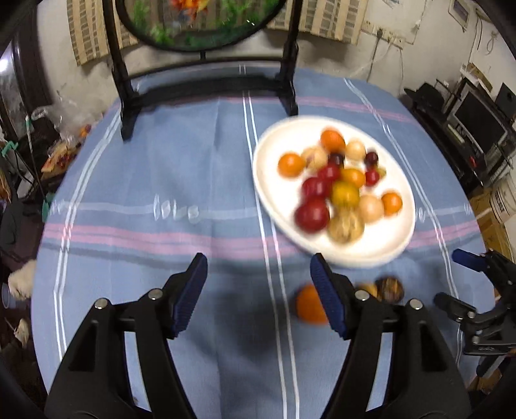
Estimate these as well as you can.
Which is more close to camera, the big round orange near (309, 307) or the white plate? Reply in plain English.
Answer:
Closer: the big round orange
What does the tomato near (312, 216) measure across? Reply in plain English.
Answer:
I'd put it at 3.8 cm.
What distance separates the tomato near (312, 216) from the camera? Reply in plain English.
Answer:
Estimated at 19.8 cm.
